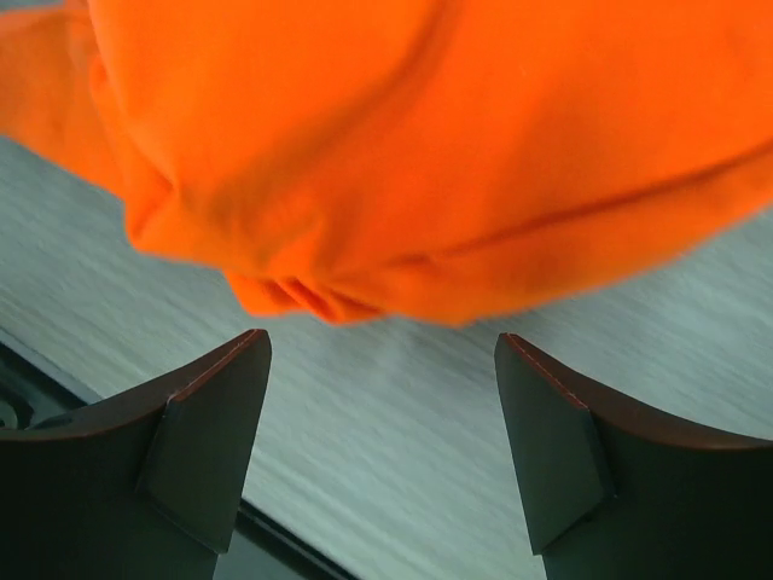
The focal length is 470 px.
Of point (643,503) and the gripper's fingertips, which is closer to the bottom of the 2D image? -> point (643,503)
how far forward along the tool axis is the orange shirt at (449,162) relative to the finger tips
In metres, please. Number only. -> 0.055
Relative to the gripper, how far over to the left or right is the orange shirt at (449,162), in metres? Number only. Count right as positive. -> +0.024
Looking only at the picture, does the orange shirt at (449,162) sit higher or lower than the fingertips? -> higher
